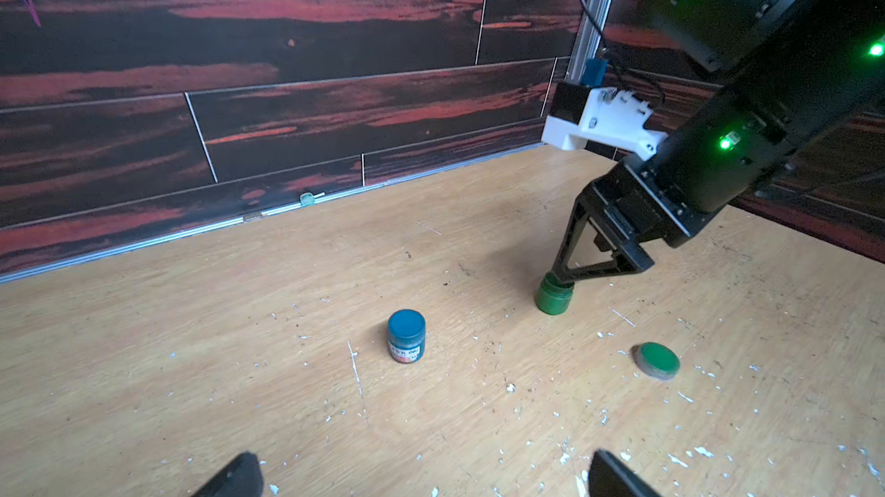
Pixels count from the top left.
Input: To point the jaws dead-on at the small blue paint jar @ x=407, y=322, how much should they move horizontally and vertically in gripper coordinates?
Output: It's 9mm to the left and 78mm down in the gripper's frame.
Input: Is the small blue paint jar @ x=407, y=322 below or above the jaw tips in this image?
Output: The small blue paint jar @ x=407, y=322 appears above the jaw tips in the image.
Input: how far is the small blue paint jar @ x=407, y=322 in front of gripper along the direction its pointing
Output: 183mm along the approach axis.
